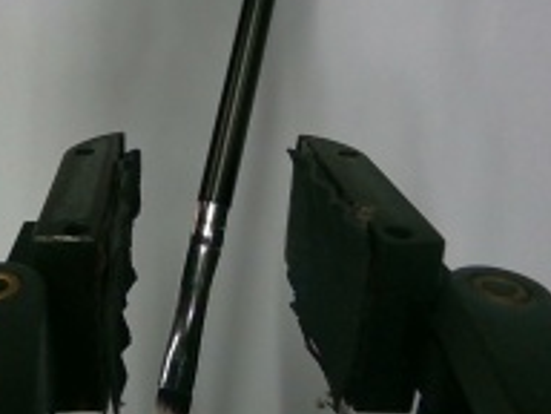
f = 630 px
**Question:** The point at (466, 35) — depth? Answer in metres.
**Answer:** Approx. 0.170 m

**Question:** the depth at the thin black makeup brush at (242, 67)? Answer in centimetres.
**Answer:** Approx. 11.1 cm

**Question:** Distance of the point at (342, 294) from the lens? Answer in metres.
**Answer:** Approx. 0.085 m

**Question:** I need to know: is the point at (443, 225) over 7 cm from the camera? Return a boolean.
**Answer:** True

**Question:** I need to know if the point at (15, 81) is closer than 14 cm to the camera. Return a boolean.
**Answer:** False

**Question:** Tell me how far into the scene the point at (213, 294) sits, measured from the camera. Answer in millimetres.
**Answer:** Approx. 179 mm

